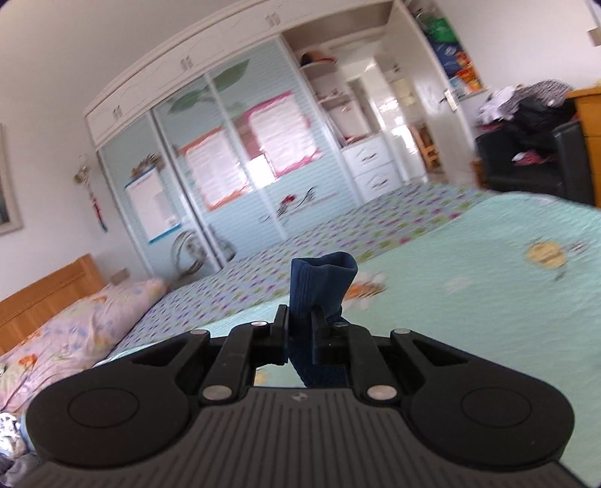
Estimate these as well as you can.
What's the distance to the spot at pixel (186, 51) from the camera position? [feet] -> Looks like 6.3 ft.
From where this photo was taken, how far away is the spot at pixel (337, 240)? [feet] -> 3.4 ft from the camera.
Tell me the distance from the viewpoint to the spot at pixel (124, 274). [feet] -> Depth: 6.8 ft.
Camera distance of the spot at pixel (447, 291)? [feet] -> About 1.4 ft from the camera.
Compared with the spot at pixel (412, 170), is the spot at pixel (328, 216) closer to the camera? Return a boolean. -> true
